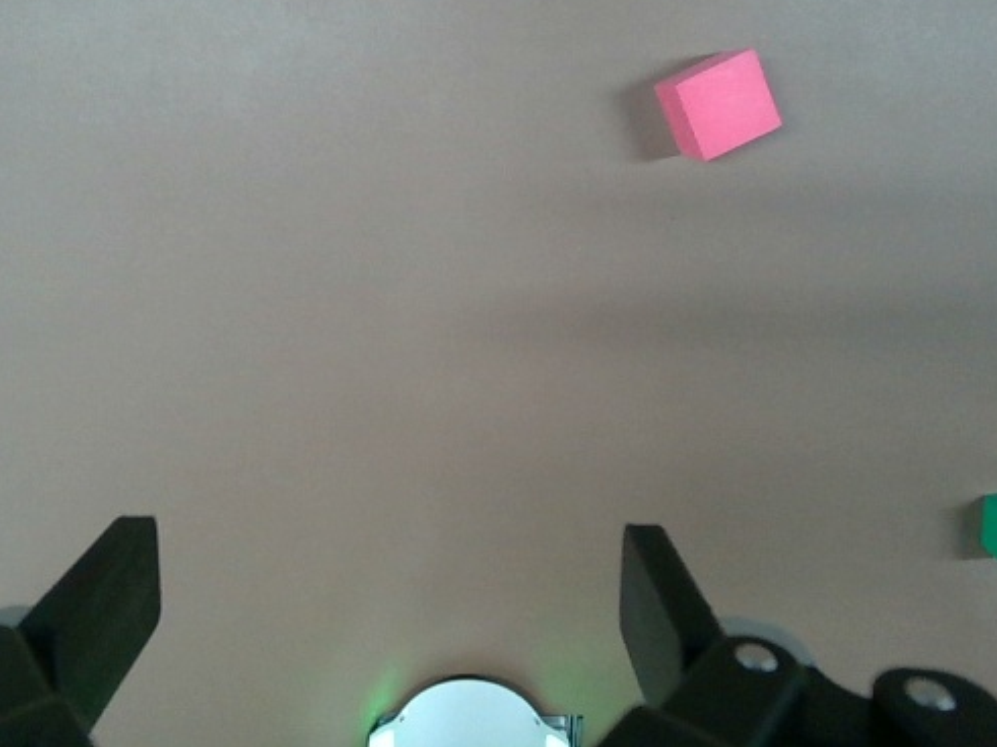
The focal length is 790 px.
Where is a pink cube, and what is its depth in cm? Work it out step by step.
Position in the image: (715, 100)
Edges: (671, 125), (766, 84)
Span in pixels = sqrt((766 - 671)^2 + (125 - 84)^2) = 103 px
True span ≈ 7.0 cm
Depth = focal length * true span / span in pixels = 790 * 7.0 / 103 = 53.7 cm
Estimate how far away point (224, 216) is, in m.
0.638
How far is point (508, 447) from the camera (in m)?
0.678
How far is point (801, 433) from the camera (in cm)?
67.0
